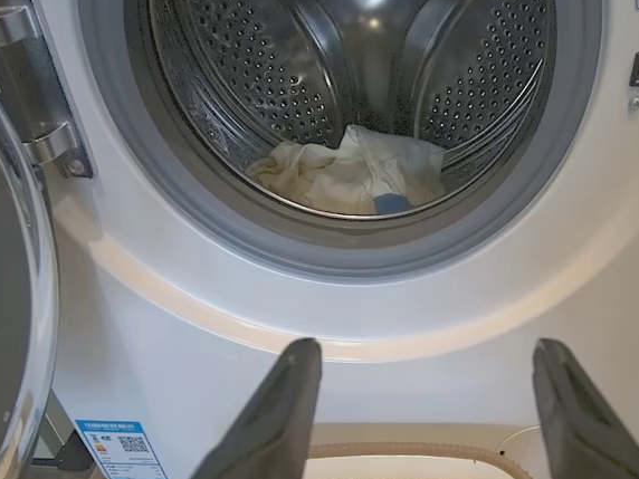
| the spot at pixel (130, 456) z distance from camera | 24.2 in |
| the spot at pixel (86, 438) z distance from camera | 23.7 in |
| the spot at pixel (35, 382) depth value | 11.5 in |
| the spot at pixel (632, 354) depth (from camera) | 17.1 in |
